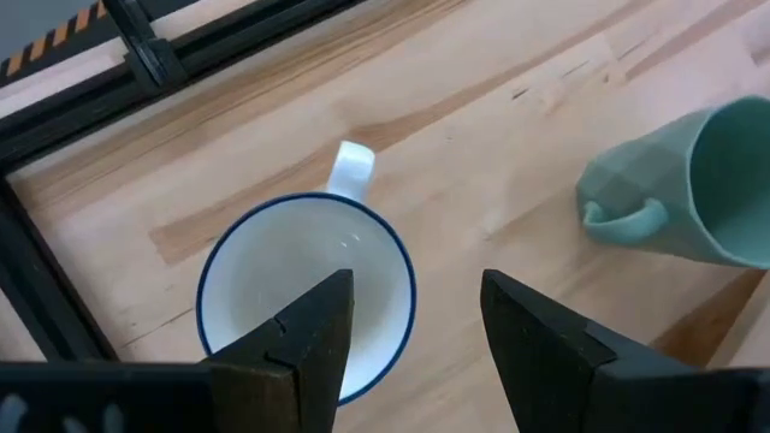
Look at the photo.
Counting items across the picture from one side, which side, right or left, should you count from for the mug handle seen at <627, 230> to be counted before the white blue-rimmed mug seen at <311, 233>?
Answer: right
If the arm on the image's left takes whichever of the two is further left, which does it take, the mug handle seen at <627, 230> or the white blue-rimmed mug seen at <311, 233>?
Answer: the white blue-rimmed mug
